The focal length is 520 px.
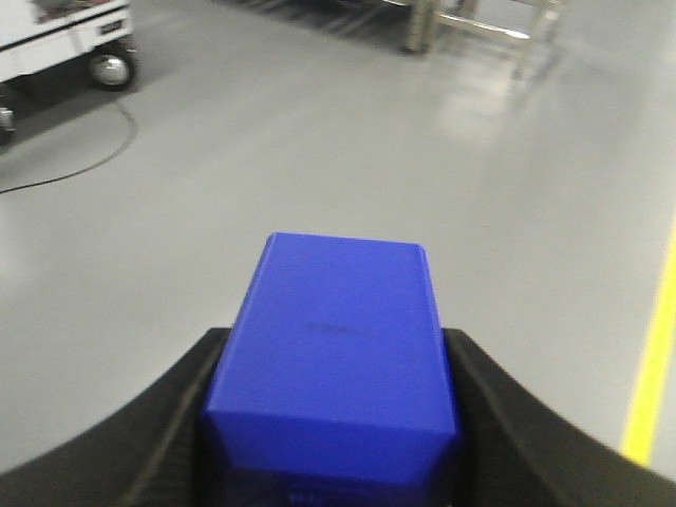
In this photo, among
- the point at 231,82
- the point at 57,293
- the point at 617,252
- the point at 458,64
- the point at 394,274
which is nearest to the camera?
the point at 394,274

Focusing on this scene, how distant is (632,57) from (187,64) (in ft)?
7.674

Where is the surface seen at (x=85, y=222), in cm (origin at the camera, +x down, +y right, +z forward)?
(-4.3, -76.7, 160.0)

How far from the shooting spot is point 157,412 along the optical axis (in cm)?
8.2

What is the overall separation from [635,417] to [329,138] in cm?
135.8

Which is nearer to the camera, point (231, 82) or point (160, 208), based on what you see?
point (160, 208)

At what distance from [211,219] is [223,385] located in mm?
1608

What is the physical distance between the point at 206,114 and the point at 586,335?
157.6 centimetres

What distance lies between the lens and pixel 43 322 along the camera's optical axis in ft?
4.347

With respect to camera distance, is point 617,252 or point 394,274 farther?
point 617,252

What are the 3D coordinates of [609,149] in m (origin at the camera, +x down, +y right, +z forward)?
(-0.353, 1.103, 2.136)

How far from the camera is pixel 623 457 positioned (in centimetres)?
7.7

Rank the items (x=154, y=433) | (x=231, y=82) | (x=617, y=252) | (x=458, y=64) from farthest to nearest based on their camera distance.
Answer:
(x=458, y=64) > (x=231, y=82) > (x=617, y=252) > (x=154, y=433)

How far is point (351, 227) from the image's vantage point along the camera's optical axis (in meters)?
1.671

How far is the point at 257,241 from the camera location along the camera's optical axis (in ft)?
5.197

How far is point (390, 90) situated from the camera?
2.375 meters

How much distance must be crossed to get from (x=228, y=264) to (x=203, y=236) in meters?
0.150

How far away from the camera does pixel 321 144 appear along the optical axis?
2017 mm

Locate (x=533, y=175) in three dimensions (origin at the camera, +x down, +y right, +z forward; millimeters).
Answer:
(-226, 731, 1956)

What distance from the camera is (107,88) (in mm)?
2174

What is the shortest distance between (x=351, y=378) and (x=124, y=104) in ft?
7.434

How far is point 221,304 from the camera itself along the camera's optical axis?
139.7 centimetres

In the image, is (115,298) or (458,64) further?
(458,64)
